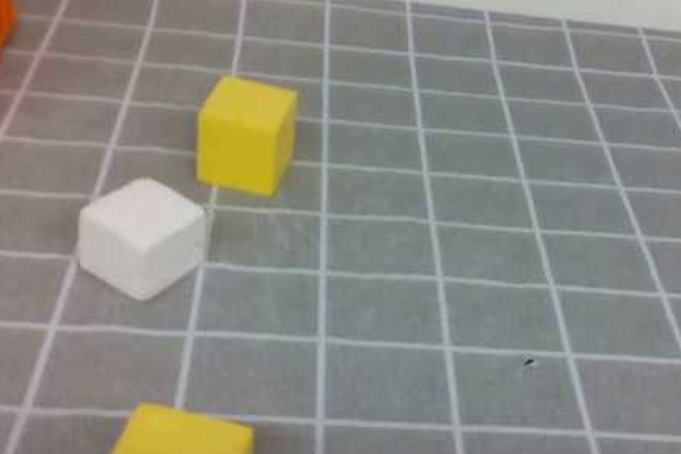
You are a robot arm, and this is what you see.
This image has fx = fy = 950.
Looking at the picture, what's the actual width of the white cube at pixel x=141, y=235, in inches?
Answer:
Around 1.9 inches.
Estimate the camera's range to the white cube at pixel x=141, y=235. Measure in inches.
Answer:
Around 14.1 inches.
